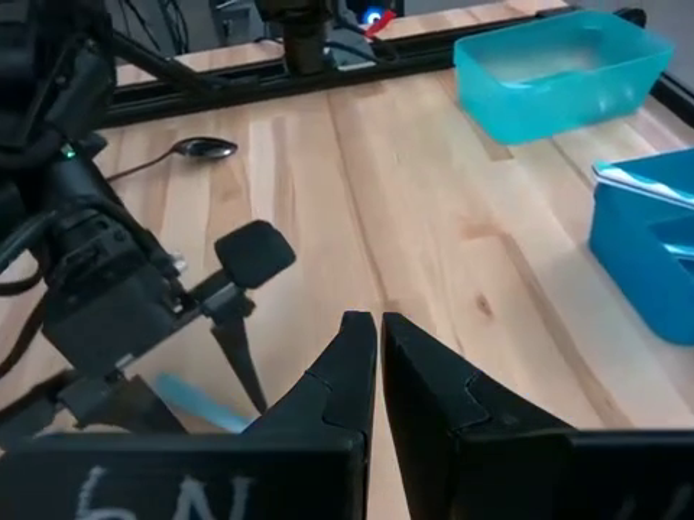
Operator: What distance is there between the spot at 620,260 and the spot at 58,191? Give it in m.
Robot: around 0.356 m
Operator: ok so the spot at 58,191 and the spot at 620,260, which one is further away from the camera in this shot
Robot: the spot at 620,260
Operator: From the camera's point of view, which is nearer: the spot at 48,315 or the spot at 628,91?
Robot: the spot at 48,315
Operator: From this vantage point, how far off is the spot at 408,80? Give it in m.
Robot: around 0.593 m
